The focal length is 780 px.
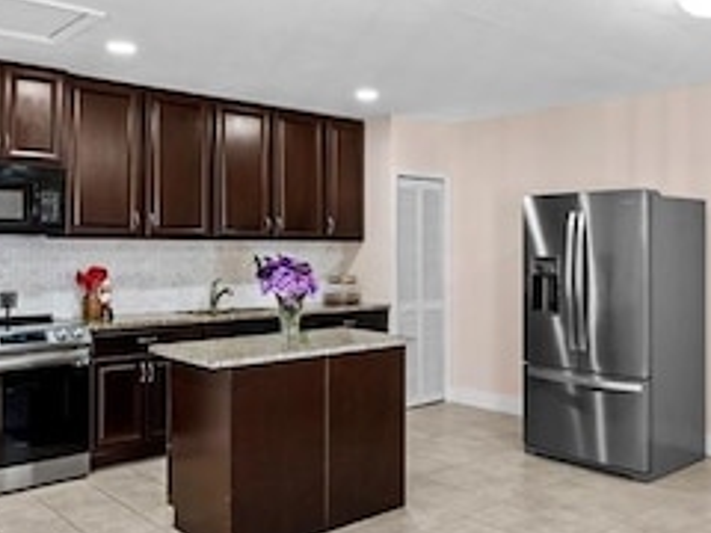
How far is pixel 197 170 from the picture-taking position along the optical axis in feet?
18.3

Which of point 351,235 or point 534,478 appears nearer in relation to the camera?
point 534,478

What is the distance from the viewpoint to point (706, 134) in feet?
16.5

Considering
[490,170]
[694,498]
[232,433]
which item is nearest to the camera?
[232,433]

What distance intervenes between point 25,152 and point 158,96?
985mm

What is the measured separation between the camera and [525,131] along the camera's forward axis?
20.3 ft

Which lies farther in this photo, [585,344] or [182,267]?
[182,267]

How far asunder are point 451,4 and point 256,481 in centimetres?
230

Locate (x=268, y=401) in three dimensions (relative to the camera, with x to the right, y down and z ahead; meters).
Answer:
(-0.38, 0.60, 3.59)

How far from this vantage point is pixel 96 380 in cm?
490

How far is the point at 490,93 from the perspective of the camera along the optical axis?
17.6 feet

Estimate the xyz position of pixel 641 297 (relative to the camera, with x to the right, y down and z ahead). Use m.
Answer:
(1.72, 0.18, 4.57)

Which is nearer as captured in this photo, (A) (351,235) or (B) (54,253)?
(B) (54,253)

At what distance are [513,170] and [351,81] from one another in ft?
6.02

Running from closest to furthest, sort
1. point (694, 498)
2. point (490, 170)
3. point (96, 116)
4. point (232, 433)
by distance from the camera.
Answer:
point (232, 433) → point (694, 498) → point (96, 116) → point (490, 170)

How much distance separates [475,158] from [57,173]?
3.32 metres

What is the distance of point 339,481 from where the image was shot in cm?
387

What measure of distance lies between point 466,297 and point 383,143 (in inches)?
58.7

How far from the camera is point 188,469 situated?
3.77 meters

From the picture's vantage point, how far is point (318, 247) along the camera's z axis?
6.64 metres

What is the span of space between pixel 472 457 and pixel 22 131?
343cm

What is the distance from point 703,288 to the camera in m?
5.03

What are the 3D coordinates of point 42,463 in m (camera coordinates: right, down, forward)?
(-1.76, 1.11, 4.64)
